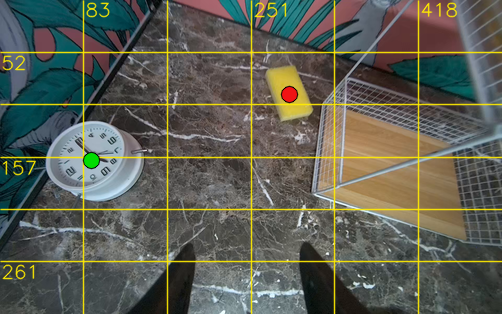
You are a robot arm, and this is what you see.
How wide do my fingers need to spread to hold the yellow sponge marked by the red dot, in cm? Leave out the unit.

7.2

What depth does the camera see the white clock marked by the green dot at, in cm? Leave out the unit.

26.1

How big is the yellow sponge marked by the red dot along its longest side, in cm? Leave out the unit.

11.8

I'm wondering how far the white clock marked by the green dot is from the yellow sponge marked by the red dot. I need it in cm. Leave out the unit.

36.0

